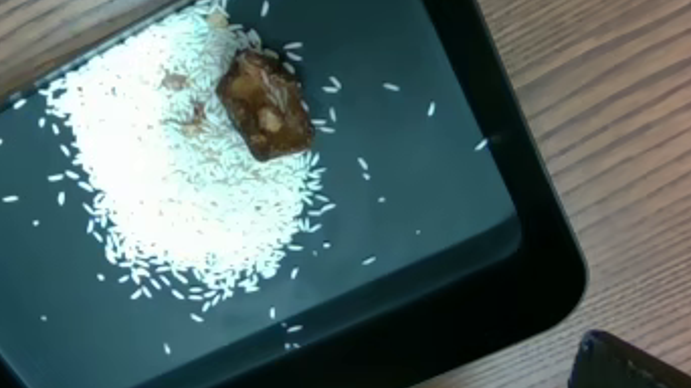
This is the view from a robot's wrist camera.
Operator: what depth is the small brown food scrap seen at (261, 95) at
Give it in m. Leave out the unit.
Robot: 0.251
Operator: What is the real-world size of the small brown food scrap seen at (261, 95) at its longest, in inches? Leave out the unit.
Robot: 1.7
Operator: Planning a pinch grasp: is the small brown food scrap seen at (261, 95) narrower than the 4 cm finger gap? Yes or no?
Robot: yes
